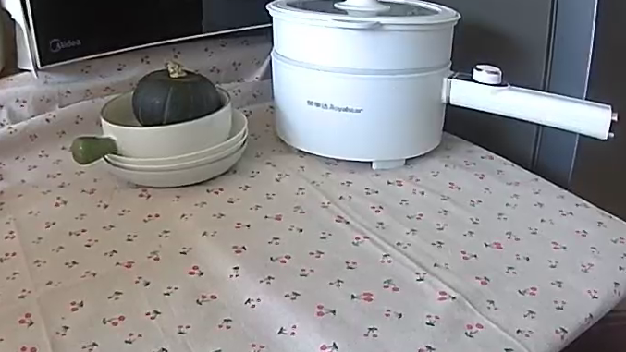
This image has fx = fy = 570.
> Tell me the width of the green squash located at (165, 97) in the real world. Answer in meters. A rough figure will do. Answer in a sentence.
The green squash located at (165, 97) is approximately 0.09 m in width.
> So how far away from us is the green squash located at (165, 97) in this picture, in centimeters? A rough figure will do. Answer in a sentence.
The distance between the lens and the green squash located at (165, 97) is 60 cm.
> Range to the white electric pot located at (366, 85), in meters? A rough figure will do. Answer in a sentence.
Seen from the camera, the white electric pot located at (366, 85) lies at a depth of 0.60 m.
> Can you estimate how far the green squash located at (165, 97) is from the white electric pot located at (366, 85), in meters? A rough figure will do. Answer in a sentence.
The direct distance between the white electric pot located at (366, 85) and the green squash located at (165, 97) works out to 0.22 m.
